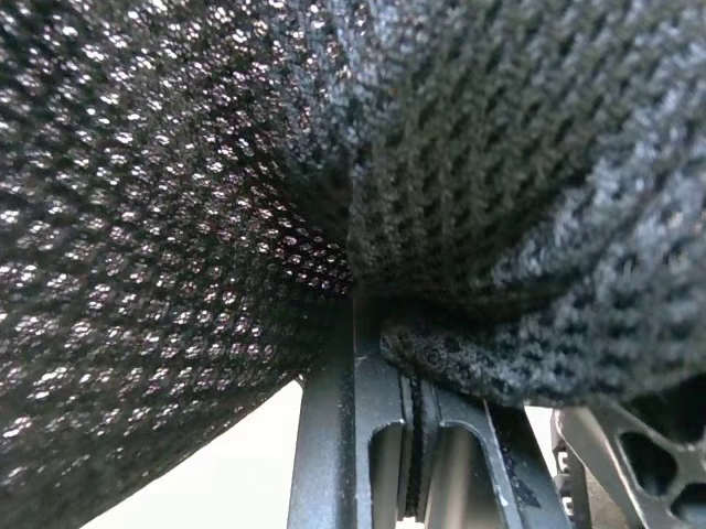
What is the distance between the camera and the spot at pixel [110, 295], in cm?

Looks like 6.9 cm.

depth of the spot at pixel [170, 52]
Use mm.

68 mm or so.

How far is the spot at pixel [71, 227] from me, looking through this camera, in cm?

I'd say 6.6 cm.

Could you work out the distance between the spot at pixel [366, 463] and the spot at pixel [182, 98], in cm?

Approximately 6.2 cm.

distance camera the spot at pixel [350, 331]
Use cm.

About 7.4 cm from the camera.

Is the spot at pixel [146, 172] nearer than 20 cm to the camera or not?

Yes

